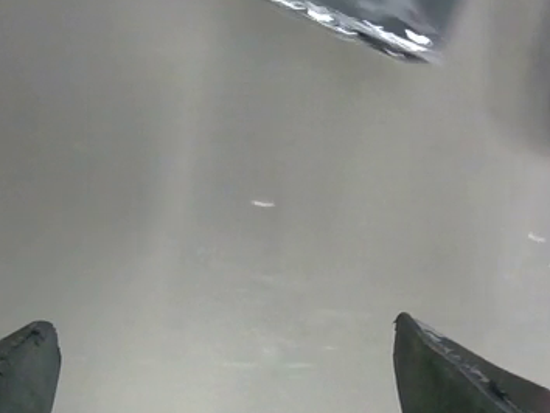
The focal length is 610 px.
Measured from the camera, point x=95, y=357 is 8.5 in away.
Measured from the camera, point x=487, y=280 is 10.8 in away.
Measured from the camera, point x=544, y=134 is 10.5 in away.
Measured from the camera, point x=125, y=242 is 8.3 in away.
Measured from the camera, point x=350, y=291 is 9.8 in away.
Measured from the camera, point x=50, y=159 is 7.7 in away.
